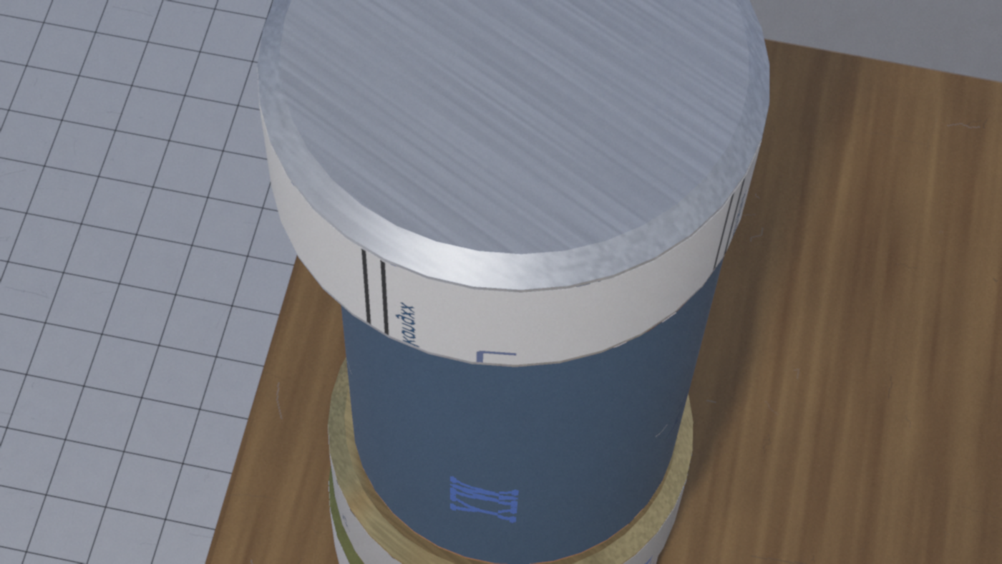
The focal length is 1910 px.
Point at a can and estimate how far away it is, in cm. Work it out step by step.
Location: (512, 162)
Opposite edges: (271, 183), (749, 183)
Span in pixels = 749 - 271 = 478 px
Actual span ≈ 7.9 cm
Depth = focal length · actual span / span in pixels = 1910 · 7.9 / 478 = 31.6 cm
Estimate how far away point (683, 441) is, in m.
0.44
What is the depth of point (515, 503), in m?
0.39
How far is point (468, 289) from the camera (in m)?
0.30
